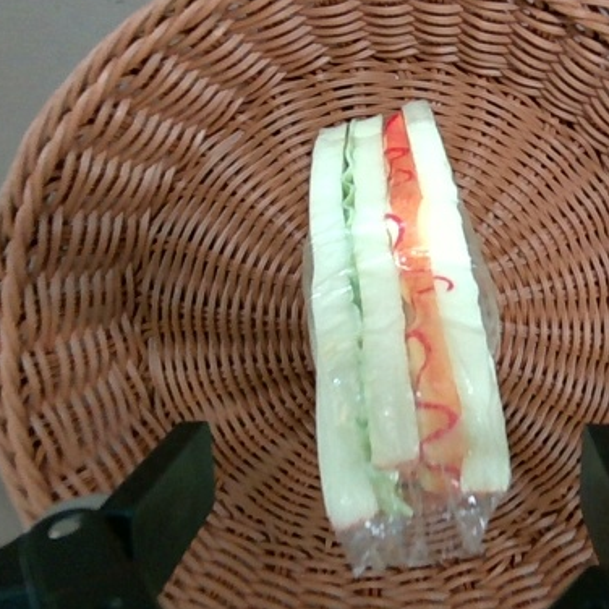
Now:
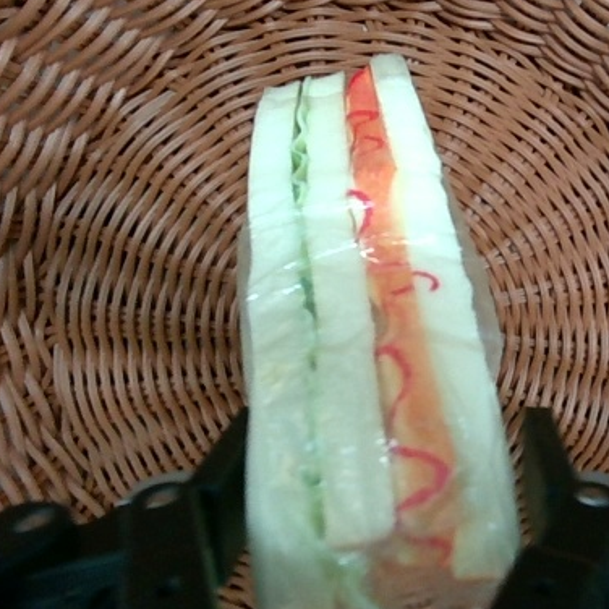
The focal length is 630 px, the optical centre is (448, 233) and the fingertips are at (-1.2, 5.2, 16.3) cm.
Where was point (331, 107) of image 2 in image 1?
[372, 146]
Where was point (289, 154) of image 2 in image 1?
[340, 184]
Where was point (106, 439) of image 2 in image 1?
[191, 414]
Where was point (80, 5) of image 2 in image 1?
[178, 69]
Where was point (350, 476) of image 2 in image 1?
[388, 417]
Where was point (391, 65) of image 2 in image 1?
[419, 111]
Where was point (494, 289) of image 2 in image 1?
[506, 287]
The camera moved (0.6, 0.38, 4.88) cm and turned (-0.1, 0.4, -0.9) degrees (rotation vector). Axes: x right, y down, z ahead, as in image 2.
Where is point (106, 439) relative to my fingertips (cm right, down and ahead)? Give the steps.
Same point in image 1: (191, 414)
Lens distortion: small
With the camera's turn undone = (191, 414) rotated by (0.1, -0.4, 0.9) degrees = (183, 409)
Parallax in x = 183 - 106 = 77 px
Pixels from centre = 183 - 448 = -265 px
Depth = (focal length · move right - pixels from centre · move ahead) / parallax = (630 · 0.6 - (-265) · 4.88) / 77 = (378 - (-1293.2)) / 77 = 1671.2 / 77 = 21.7 cm
Right of the camera ≈ -11.9 cm
Down from the camera ≈ 7.2 cm
From the fingertips = (right, down, depth) - fingertips = (-11.9, 7.2, 21.7) - (-1.2, 5.2, 16.3) = (-10.7, 2.0, 5.4) cm
Between the fingers? no
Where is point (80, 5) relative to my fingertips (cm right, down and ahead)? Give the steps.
Same point in image 1: (178, 69)
Lens distortion: small
With the camera's turn undone = (178, 69) rotated by (0.1, -0.4, 0.9) degrees = (175, 63)
Parallax in x = 175 - 80 = 95 px
Pixels from centre = 175 - 448 = -273 px
Depth = (focal length · move right - pixels from centre · move ahead) / parallax = (630 · 0.6 - (-273) · 4.88) / 95 = (378 - (-1332.24)) / 95 = 1710.24 / 95 = 18.0 cm
Right of the camera = (x - centre x) · depth / focal length = (80 - 448) · 18.0 / 630 = -10.5 cm
Down from the camera = (y - centre y) · depth / focal length = (5 - 233) · 18.0 / 630 = -6.5 cm
From the fingertips = (right, down, depth) - fingertips = (-10.5, -6.5, 18.0) - (-1.2, 5.2, 16.3) = (-9.3, -11.7, 1.7) cm
Between the fingers? no
